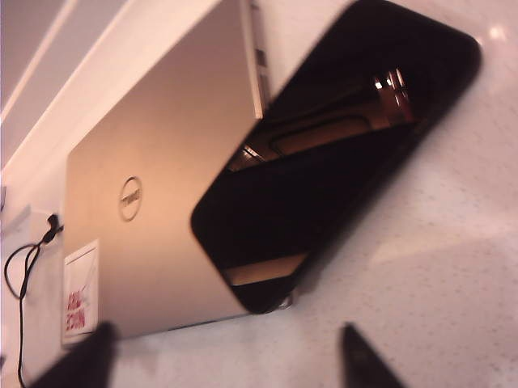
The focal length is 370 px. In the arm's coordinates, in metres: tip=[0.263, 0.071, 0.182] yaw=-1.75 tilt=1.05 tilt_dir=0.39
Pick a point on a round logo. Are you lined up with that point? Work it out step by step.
Round logo: at (130, 200)
Where the gripper would land if it went straight down: (400, 321)
Error right in the picture: about -0.223 m
Error up in the picture: about 0.088 m
Picture right, in the arm's axes = (cos(yaw), sin(yaw)) = (cos(-1.75), sin(-1.75)) = (-0.178, -0.984)
Picture up, in the arm's axes = (-sin(yaw), cos(yaw)) = (0.984, -0.178)
Move = error right * picture right + error up * picture up = -0.223 * (-0.178, -0.984) + 0.088 * (0.984, -0.178) = (0.126, 0.204) m
Target = tip + move = (0.263, 0.071) + (0.126, 0.204) = (0.389, 0.275) m
Length of the move = sqrt(0.126^2 + 0.204^2) = 0.240 m
Lined up (within 0.02 m)? 0.240 >= 0.02, so no
